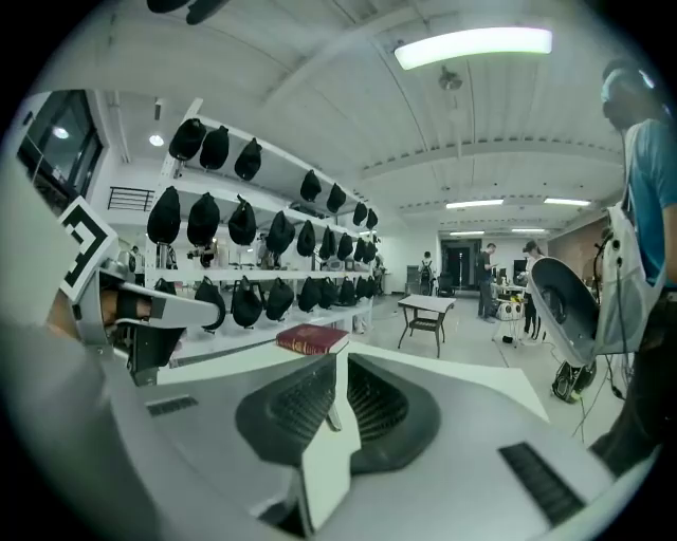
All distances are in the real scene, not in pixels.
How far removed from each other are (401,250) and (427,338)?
316.5 cm

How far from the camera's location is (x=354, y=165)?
2.533 metres

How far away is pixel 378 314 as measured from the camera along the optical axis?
3.702 m

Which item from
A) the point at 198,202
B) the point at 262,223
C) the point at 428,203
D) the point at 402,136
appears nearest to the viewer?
the point at 198,202

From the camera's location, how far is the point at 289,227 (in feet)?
3.037

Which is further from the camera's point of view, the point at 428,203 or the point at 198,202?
the point at 428,203

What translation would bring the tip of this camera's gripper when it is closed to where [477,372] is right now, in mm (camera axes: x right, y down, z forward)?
(383, 220, 214)

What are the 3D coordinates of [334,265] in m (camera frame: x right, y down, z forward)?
(-0.081, -0.098, 1.870)

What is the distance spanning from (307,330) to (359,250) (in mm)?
1259

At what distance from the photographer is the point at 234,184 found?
1.184 m

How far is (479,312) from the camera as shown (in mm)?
3104

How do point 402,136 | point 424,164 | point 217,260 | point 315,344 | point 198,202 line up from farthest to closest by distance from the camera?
point 424,164 > point 402,136 > point 217,260 > point 198,202 > point 315,344

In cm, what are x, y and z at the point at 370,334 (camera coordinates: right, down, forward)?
(49.6, 103.2, 261.7)

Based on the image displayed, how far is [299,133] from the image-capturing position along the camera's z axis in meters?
1.706

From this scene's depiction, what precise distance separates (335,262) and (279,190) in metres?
0.991

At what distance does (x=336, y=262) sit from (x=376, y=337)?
145.7 centimetres

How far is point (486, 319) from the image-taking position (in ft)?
9.283

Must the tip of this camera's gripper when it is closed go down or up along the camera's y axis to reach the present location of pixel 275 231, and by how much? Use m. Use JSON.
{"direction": "up", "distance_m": 0.301}

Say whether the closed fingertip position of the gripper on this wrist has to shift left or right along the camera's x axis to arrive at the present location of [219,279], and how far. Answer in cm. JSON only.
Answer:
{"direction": "left", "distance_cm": 61.1}

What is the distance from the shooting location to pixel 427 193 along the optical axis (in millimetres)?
3301

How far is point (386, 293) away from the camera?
5189mm

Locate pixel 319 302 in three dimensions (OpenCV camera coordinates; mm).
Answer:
(-175, 232, 1275)

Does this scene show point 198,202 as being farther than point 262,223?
No

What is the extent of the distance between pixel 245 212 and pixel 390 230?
4.775 metres

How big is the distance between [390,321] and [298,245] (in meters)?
2.785

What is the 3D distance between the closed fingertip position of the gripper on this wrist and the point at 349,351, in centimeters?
46.1

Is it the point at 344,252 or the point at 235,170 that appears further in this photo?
the point at 344,252
